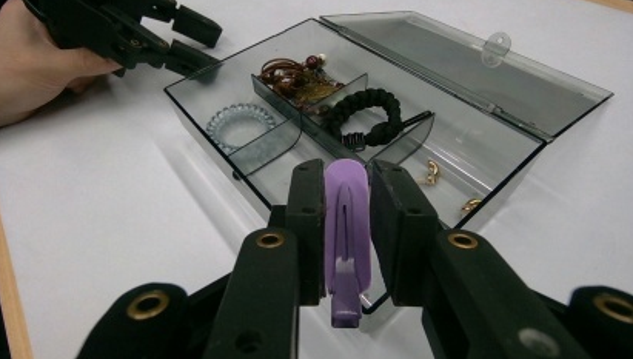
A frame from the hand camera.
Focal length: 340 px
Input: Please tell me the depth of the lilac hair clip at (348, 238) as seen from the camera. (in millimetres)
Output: It's roughly 90 millimetres from the lens.
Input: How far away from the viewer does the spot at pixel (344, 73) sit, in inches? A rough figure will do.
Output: Somewhere near 10 inches.
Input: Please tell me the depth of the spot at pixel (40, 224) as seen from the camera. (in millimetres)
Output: Depth: 210 millimetres.
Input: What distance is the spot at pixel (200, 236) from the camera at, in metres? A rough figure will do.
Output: Somewhere near 0.19 metres.
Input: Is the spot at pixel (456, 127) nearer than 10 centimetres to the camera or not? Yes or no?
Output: no
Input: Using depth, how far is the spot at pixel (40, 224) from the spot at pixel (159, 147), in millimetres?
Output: About 85 millimetres apart.
